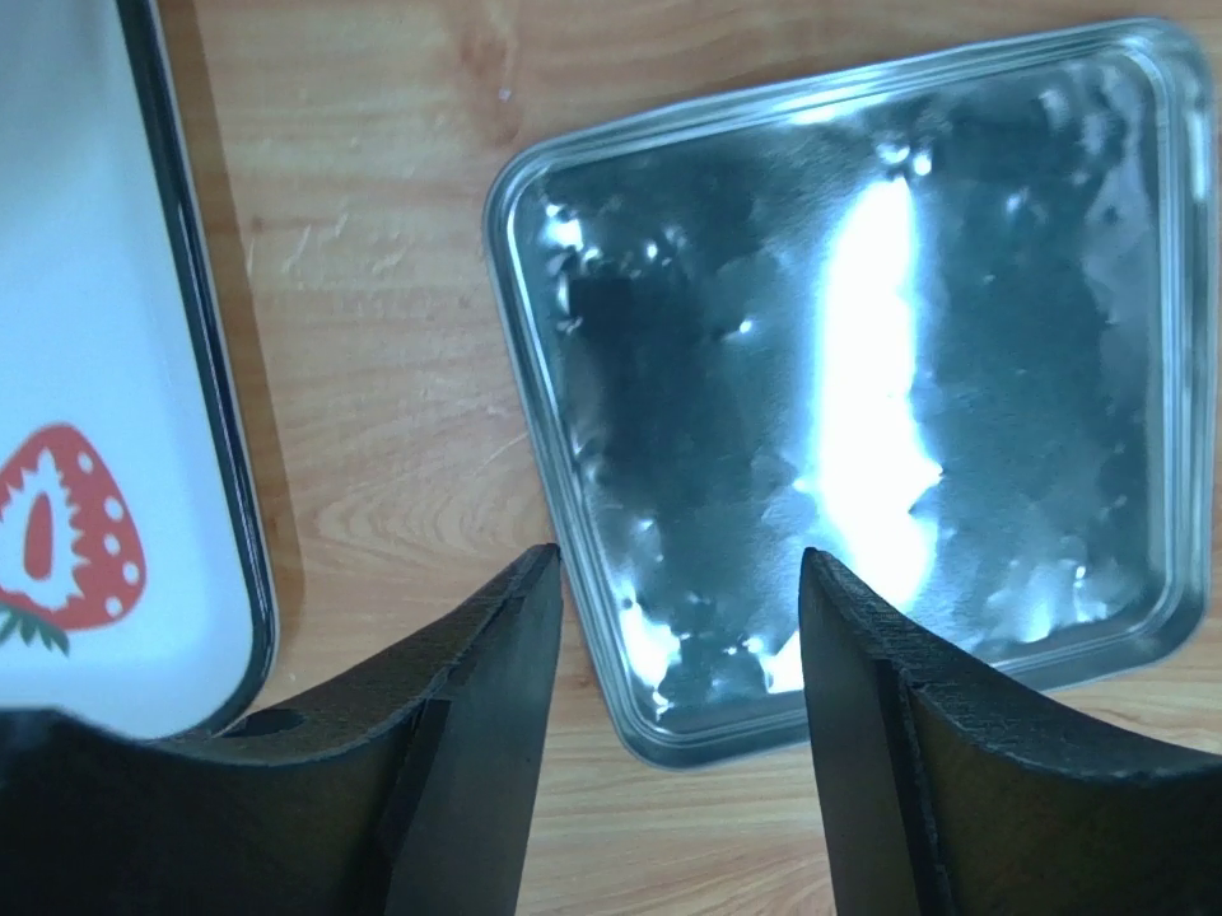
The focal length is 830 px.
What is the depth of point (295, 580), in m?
0.238
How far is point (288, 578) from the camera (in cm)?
23.8
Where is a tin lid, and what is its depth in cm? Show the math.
Position in the image: (856, 275)
Endpoints: (540, 467), (1214, 319)
Size in pixels = sqrt((1214 - 540)^2 + (467 - 319)^2) = 690 px
Real size: about 19.6 cm
Distance from the camera = focal length * real size / size in pixels = 830 * 19.6 / 690 = 23.6 cm
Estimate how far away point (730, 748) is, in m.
0.265
